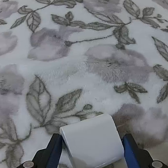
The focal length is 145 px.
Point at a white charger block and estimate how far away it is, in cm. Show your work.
Pixel: (92, 143)
Edge pixels: (67, 153), (118, 133)
Apparent size = √((118 − 67)² + (153 − 133)²) = 55 px
True size ≈ 4.2 cm
Distance from the camera = focal length × true size / apparent size = 145 × 4.2 / 55 = 11.1 cm
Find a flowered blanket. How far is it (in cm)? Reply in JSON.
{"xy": [68, 44], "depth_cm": 15.8}
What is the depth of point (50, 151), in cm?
8.9
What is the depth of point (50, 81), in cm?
14.3
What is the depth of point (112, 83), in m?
0.149
